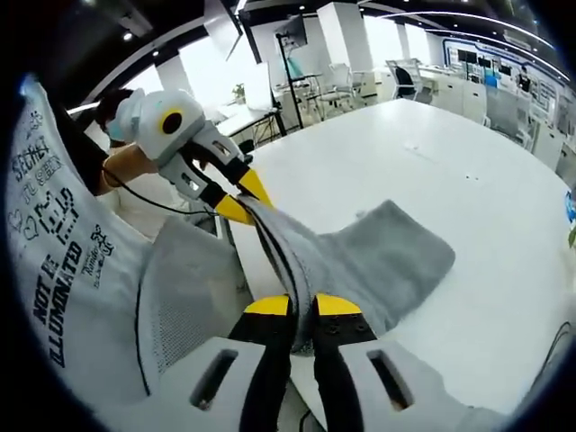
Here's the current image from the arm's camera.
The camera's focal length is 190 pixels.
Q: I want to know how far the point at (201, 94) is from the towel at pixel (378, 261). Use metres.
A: 4.512 m
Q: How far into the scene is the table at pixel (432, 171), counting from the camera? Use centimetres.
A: 41.3 cm
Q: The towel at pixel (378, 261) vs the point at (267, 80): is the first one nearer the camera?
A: Yes
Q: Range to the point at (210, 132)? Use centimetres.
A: 18.8 cm
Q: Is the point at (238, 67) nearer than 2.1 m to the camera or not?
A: Yes
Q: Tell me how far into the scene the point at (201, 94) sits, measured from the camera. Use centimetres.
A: 320.8 cm
